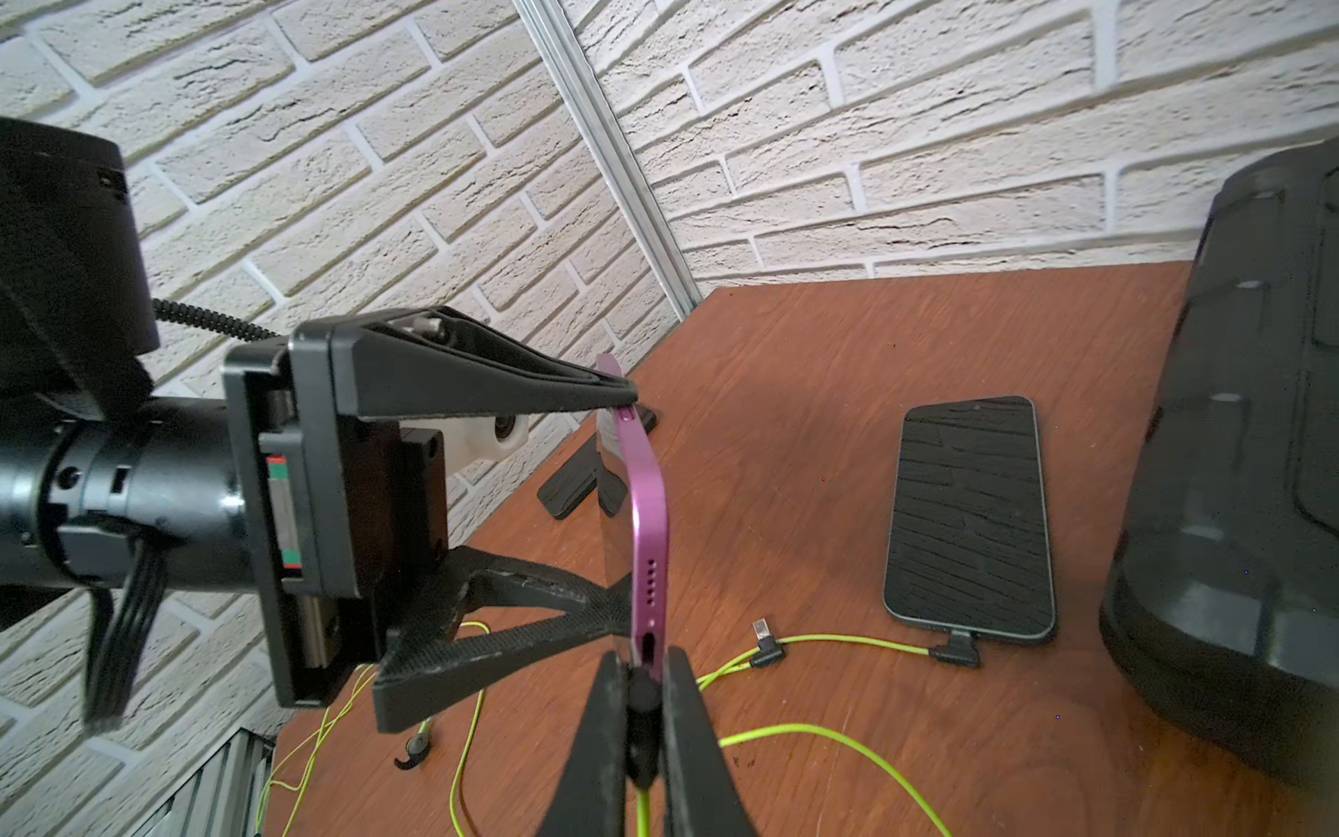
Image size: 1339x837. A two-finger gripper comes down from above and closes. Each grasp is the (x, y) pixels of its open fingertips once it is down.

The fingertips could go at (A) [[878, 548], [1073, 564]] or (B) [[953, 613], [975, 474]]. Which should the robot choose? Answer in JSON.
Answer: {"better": "A", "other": "too_narrow"}

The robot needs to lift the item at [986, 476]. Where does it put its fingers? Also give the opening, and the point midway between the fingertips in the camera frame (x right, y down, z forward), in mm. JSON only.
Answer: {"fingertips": [[878, 512], [1076, 515]], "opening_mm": 90, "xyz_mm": [176, 53, 257]}

